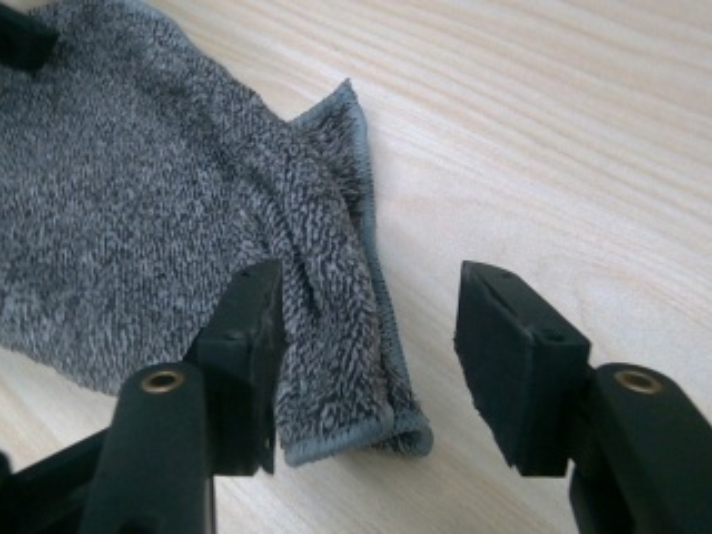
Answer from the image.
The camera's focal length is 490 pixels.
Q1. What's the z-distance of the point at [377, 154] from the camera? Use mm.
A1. I'd estimate 190 mm.

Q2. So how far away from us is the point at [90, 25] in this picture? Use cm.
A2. Maybe 23 cm.

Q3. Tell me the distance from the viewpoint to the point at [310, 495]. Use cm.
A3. It's about 15 cm away.

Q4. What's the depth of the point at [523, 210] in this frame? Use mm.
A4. I'd estimate 175 mm.

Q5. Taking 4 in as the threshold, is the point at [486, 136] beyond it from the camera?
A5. Yes

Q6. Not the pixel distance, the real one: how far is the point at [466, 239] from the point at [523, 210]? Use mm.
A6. Approximately 23 mm.

